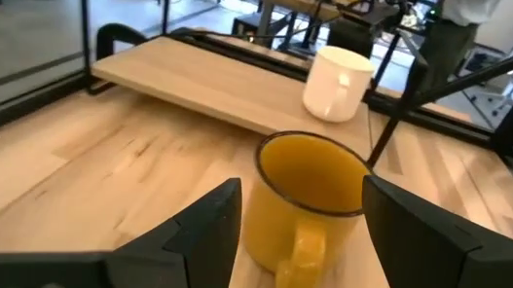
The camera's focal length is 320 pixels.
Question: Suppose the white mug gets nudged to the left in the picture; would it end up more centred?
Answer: yes

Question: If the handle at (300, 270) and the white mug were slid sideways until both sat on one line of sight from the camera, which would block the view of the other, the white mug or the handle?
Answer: the handle

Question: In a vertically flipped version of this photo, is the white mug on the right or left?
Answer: right

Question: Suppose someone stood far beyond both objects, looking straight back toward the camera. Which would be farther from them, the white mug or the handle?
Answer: the handle

